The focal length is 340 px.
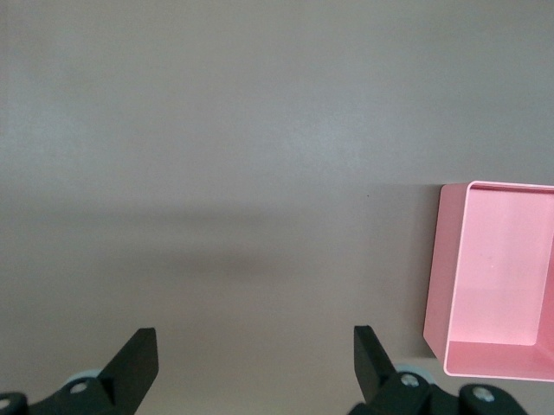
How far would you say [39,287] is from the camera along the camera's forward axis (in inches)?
24.69

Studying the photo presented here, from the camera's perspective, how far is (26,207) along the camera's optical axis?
610mm

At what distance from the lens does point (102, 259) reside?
2.041 feet

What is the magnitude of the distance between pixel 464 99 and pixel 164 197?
568mm

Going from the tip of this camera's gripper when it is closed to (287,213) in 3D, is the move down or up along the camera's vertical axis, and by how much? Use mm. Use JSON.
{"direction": "up", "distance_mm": 50}

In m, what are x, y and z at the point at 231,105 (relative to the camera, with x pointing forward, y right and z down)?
(0.592, -0.084, -0.182)

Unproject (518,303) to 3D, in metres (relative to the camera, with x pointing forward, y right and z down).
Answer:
(0.638, 0.461, 0.182)

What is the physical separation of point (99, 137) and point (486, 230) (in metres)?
0.730

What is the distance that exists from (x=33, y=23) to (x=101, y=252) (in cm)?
41.5

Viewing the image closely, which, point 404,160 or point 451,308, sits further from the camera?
point 404,160

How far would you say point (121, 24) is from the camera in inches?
22.62

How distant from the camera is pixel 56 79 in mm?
585

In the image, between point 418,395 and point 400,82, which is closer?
point 418,395

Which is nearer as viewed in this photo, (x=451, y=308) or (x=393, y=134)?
(x=451, y=308)

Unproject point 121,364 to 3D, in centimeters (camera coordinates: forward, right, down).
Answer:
(11.8, -5.6, 5.5)

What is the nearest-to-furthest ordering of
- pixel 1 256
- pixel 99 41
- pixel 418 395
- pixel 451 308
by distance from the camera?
pixel 418 395
pixel 451 308
pixel 99 41
pixel 1 256

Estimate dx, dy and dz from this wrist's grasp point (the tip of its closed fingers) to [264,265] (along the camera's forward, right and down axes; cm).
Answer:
(46.1, -1.7, 4.7)

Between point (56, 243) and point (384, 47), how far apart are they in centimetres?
69.3

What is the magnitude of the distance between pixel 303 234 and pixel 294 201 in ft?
0.207

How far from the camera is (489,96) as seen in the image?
1.944 feet

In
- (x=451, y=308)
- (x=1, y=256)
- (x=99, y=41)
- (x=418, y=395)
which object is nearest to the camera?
(x=418, y=395)

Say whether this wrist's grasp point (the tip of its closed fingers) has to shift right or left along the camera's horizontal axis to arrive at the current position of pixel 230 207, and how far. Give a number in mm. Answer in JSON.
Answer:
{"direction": "left", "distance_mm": 78}

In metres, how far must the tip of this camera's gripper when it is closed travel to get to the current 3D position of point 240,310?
0.494

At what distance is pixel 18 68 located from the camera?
582 mm

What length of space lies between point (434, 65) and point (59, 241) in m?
0.753

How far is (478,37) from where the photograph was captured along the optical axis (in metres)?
0.580

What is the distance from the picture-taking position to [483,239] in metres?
0.623
